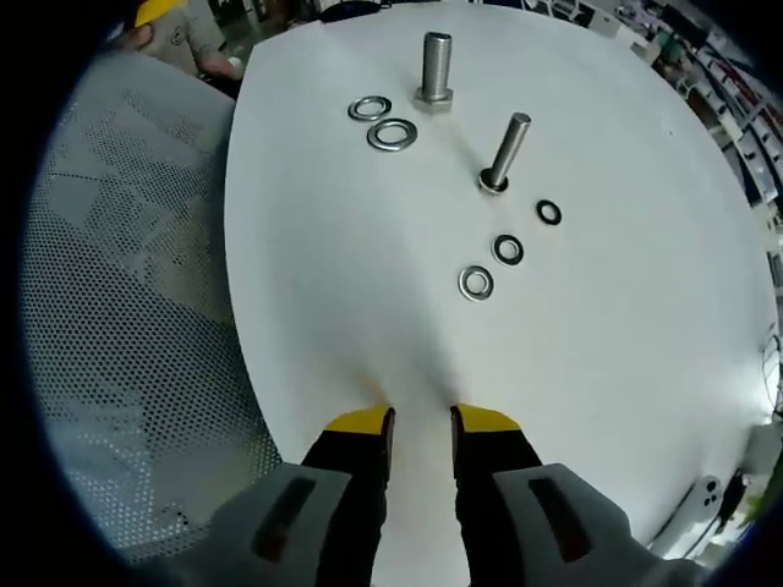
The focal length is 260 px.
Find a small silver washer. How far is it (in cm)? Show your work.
Position in the image: (474, 269)
Edges: (476, 265), (476, 300)
Apparent size = 300 - 265 = 35 px
Physical size ≈ 1.9 cm
Depth = focal length * physical size / apparent size = 260 * 1.9 / 35 = 14.1 cm
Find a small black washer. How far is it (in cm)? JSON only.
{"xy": [542, 204], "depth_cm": 14.6}
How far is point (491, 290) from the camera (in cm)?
13.4
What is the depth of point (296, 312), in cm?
13.3
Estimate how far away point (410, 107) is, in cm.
16.8
